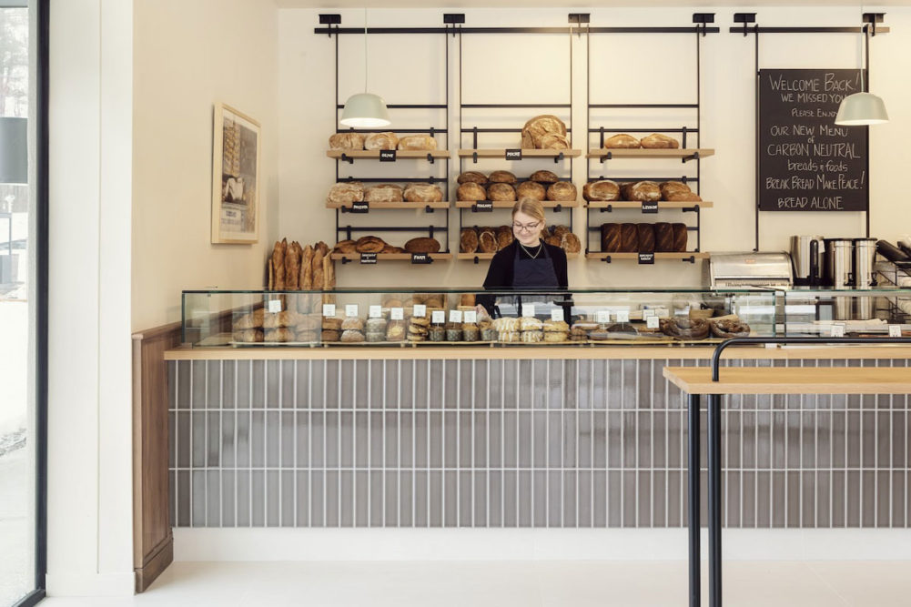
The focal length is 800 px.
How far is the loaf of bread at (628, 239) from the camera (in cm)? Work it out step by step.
Edge pixels: (629, 223), (629, 252)
Physical span ≈ 17.9 cm
Span in pixels = 252 − 223 = 29 px
Distance from the camera = focal length × physical span ÷ span in pixels = 800 × 17.9 ÷ 29 = 493.8 cm
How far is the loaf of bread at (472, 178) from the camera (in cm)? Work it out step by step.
Edge pixels: (456, 179), (487, 180)
Physical span ≈ 18.8 cm
Span in pixels = √((487 − 456)² + (180 − 179)²) = 31 px
Distance from the camera = focal length × physical span ÷ span in pixels = 800 × 18.8 ÷ 31 = 485.2 cm
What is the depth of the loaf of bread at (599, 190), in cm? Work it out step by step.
Edge pixels: (583, 191), (620, 191)
Physical span ≈ 22.2 cm
Span in pixels = 620 − 583 = 37 px
Distance from the camera = focal length × physical span ÷ span in pixels = 800 × 22.2 ÷ 37 = 480.0 cm
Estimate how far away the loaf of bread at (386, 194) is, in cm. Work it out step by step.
Edge pixels: (365, 193), (402, 193)
Physical span ≈ 22.6 cm
Span in pixels = 402 − 365 = 37 px
Distance from the camera = focal length × physical span ÷ span in pixels = 800 × 22.6 ÷ 37 = 488.6 cm
